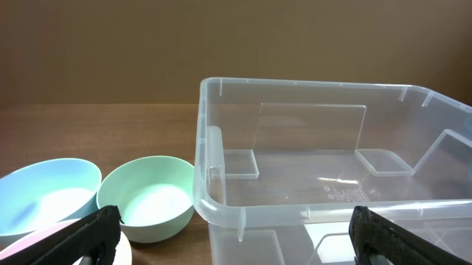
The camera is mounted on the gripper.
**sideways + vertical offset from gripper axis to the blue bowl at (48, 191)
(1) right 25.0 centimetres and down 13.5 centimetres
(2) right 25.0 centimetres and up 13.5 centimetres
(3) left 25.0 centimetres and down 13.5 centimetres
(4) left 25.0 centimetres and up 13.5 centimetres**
3

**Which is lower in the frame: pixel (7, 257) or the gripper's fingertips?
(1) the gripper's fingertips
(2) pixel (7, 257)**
2

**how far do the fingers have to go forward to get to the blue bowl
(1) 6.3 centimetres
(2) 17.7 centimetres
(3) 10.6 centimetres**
2

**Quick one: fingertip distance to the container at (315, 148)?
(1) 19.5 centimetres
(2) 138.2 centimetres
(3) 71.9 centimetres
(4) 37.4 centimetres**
4

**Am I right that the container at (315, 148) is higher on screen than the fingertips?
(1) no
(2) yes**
2

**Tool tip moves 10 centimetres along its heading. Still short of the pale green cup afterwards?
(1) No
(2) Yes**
2

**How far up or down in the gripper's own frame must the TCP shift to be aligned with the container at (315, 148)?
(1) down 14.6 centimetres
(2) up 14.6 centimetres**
1

